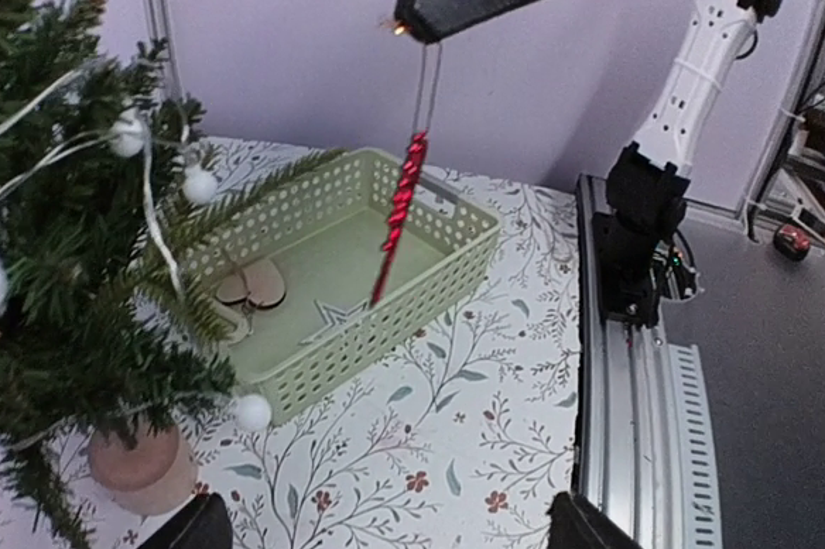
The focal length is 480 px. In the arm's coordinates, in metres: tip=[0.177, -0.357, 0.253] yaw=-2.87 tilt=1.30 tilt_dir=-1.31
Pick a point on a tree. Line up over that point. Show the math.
Tree: at (75, 362)
Spot straight below the gripper: below the picture
Offset right in the picture ~ -0.103 m
Offset up in the picture ~ 0.046 m
Picture right, in the arm's axes = (cos(yaw), sin(yaw)) = (cos(-2.87), sin(-2.87)) = (-0.963, -0.268)
Picture up, in the arm's axes = (-sin(yaw), cos(yaw)) = (0.268, -0.963)
Move = offset right * picture right + offset up * picture up = -0.103 * (-0.963, -0.268) + 0.046 * (0.268, -0.963) = (0.112, -0.017) m
Goal = tip + move = (0.177, -0.357) + (0.112, -0.017) = (0.289, -0.374) m
Length of the move = sqrt(0.112**2 + (-0.017)**2) = 0.113 m
Lined up before moving (within 0.02 m)? 0.113 >= 0.02, so no
